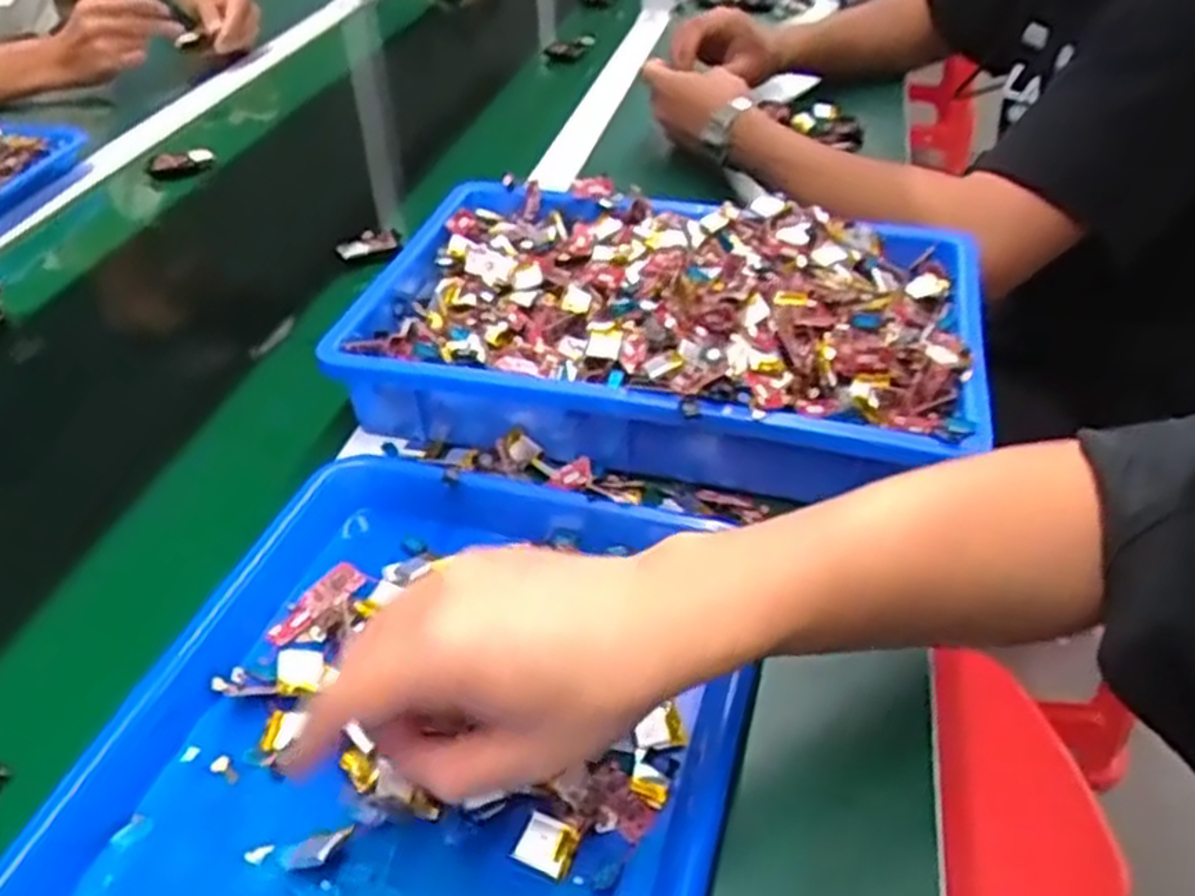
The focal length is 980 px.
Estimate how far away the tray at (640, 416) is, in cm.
62.5
